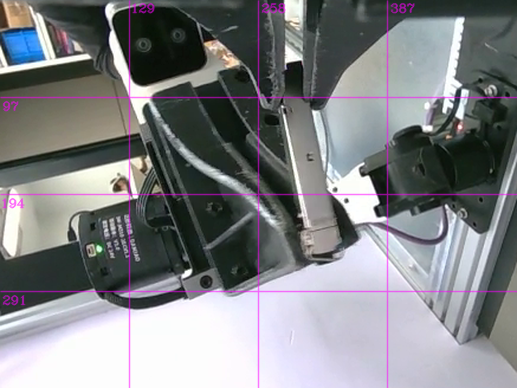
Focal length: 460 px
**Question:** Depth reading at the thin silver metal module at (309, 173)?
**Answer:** ~13.3 centimeters

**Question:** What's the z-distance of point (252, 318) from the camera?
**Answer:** ~76.9 centimeters

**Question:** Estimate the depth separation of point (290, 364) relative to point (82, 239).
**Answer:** ~40.8 centimeters

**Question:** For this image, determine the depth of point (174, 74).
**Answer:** ~24.7 centimeters

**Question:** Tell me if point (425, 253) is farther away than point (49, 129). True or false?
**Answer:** false

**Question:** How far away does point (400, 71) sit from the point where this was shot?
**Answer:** ~66.0 centimeters

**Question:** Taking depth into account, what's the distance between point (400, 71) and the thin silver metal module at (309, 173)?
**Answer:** ~59.0 centimeters

